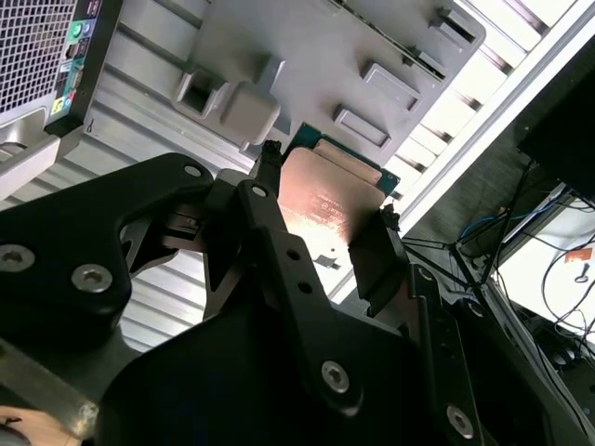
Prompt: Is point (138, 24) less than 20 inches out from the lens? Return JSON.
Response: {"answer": true}

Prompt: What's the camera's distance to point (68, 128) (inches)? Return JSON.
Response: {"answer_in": 13.3}

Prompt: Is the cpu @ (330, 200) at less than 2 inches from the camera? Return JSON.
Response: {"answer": false}

